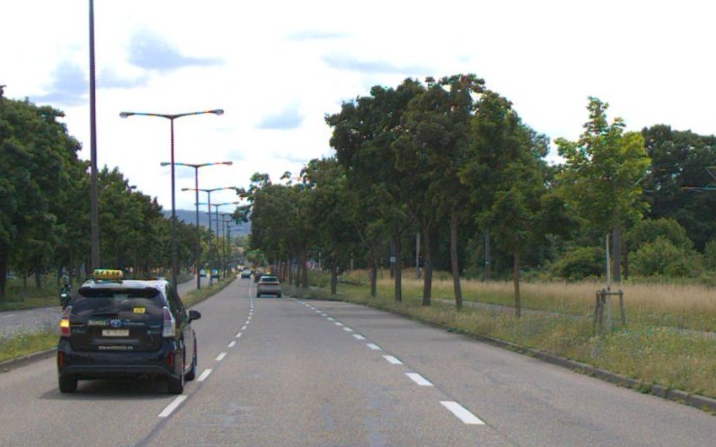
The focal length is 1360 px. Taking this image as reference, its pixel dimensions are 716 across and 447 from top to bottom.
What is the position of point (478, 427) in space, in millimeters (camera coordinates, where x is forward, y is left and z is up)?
(15405, -1363, -2209)

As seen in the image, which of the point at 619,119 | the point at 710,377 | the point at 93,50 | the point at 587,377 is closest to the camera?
the point at 710,377

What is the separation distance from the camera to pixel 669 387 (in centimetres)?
2042

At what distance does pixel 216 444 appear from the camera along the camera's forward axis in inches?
523

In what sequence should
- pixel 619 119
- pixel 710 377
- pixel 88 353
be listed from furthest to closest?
pixel 619 119 → pixel 710 377 → pixel 88 353

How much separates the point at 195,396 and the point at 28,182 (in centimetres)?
6109

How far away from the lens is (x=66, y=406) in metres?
17.2

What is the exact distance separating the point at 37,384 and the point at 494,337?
61.9 ft

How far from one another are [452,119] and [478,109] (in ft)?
5.07

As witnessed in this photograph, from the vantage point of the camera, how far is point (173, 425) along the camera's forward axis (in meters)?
14.9

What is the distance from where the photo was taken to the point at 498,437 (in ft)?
47.4

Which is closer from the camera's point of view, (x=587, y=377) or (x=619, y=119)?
(x=587, y=377)

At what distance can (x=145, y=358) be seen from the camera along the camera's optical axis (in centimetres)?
1793

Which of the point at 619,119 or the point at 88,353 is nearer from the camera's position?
the point at 88,353

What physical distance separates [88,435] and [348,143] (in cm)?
5533

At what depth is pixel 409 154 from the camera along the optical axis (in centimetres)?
5382

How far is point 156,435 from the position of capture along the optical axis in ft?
45.7

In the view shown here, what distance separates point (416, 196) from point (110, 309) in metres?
47.0

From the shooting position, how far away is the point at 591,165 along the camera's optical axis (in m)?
31.6

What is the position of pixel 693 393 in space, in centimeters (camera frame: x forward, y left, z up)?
(1934, -478, -231)

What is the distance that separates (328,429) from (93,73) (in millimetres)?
27803

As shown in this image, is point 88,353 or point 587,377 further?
point 587,377

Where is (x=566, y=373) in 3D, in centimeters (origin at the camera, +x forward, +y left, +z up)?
(2472, -380, -260)
